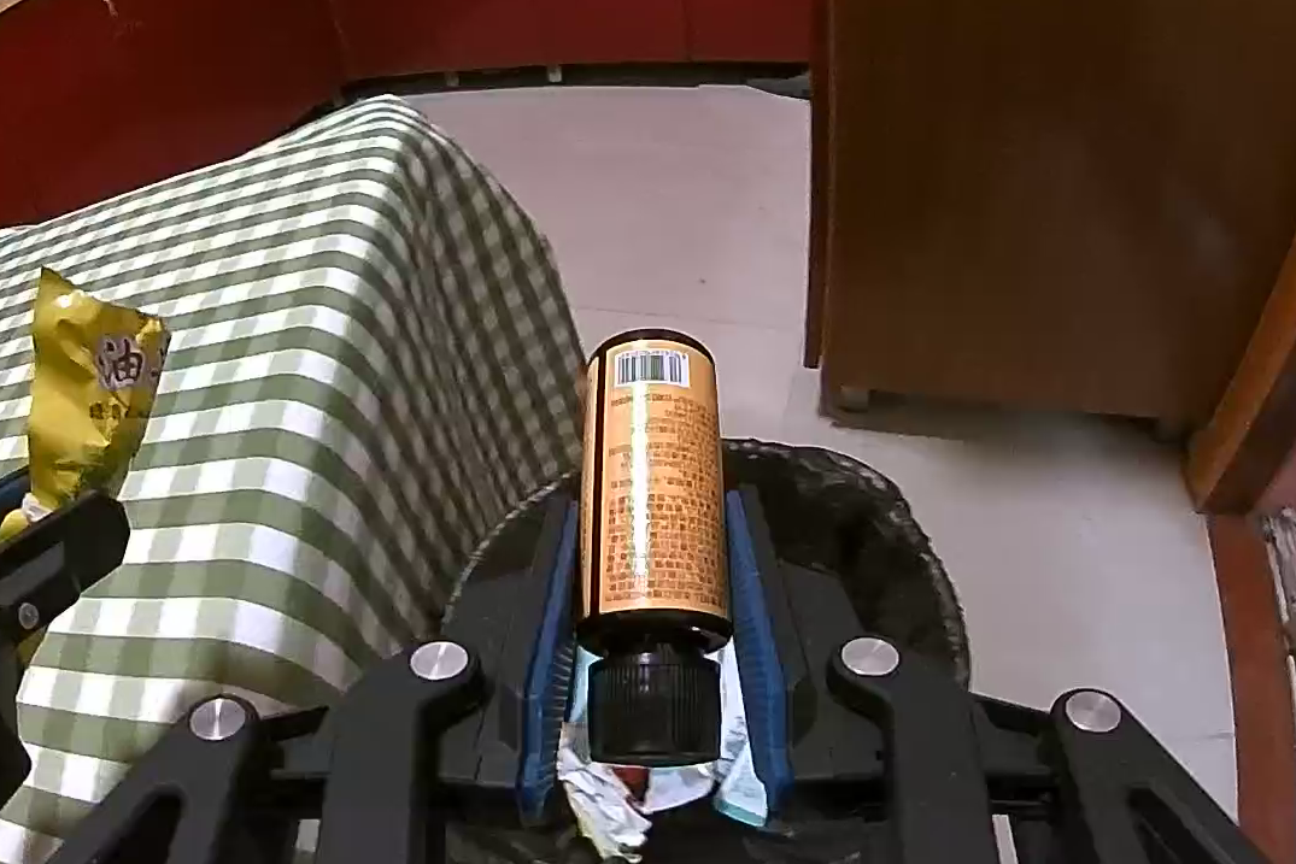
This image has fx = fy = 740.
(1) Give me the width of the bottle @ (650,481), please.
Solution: approximately 2.1 centimetres
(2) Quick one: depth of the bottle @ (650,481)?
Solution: approximately 10.9 centimetres
